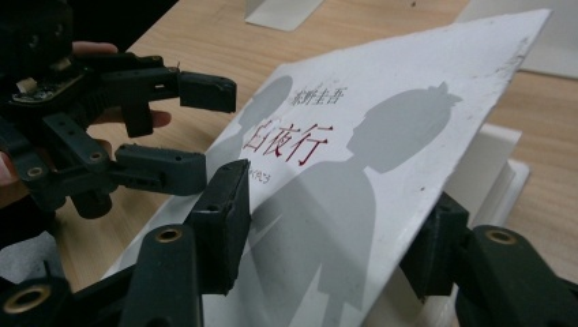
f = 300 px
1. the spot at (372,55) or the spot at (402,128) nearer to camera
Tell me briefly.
Pretty sure it's the spot at (402,128).
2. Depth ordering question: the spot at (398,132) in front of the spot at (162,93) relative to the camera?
Yes
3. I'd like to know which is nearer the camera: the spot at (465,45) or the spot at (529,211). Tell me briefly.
The spot at (465,45) is closer.
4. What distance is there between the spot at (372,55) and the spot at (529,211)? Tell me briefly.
I'd say 3.9 in.
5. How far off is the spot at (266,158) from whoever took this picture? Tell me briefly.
4.9 in from the camera.
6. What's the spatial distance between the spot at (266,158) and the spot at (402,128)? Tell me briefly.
Looks like 2.4 in.
